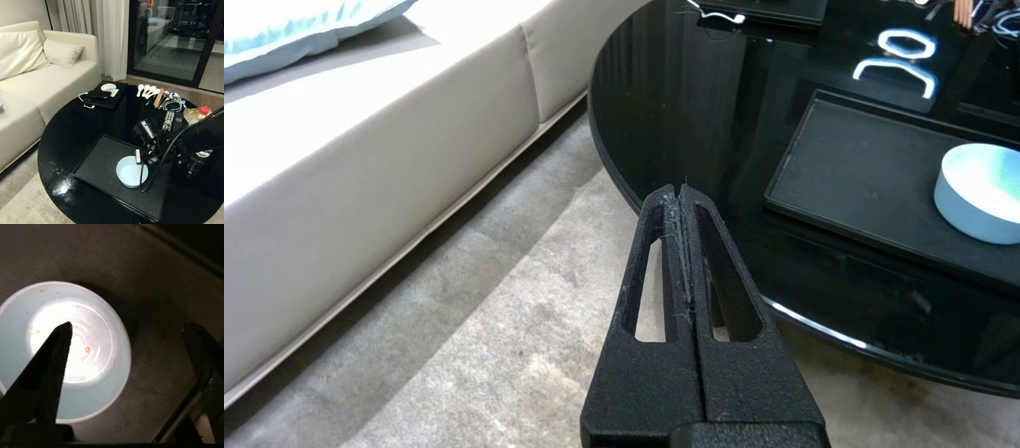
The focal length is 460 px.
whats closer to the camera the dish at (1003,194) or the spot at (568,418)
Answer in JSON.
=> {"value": "dish at (1003,194)"}
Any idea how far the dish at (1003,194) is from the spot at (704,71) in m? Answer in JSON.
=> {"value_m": 0.425}
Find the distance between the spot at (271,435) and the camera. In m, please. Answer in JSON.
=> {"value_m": 0.801}
